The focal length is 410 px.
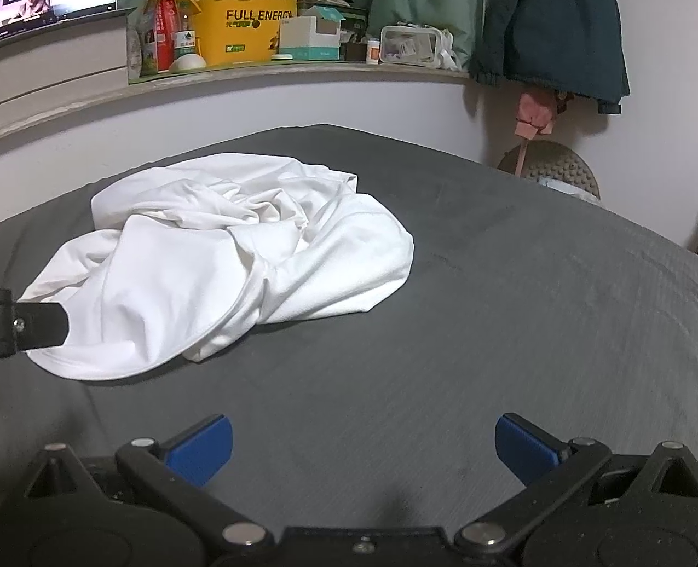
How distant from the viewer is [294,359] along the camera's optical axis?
28.6 centimetres

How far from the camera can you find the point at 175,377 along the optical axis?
0.895 ft

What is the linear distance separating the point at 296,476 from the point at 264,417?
0.157 feet

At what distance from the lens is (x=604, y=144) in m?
1.480

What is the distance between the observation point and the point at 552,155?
5.264 ft

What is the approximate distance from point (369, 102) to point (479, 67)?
54.3 cm

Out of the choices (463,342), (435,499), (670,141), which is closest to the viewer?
(435,499)

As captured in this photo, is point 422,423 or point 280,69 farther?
point 280,69

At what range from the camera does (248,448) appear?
22.1cm

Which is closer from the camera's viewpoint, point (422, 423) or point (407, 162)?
point (422, 423)

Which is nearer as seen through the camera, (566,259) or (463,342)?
(463,342)

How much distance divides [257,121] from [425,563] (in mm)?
926

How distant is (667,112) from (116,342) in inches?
76.13

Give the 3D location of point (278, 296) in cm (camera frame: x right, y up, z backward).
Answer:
(-5.3, -0.9, -30.6)

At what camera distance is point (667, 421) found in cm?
22.5

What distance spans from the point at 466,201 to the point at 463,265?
0.614 feet

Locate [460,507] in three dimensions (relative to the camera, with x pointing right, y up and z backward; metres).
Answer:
(0.058, -0.117, -0.187)

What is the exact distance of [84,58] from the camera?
0.507 m

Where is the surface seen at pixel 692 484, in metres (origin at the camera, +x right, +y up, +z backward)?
(0.077, -0.043, -0.059)

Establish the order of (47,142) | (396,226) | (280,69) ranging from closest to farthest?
(396,226) < (47,142) < (280,69)

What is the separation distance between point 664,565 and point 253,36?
4.468 ft

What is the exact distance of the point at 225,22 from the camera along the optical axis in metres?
0.995

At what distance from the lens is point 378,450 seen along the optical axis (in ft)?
0.724
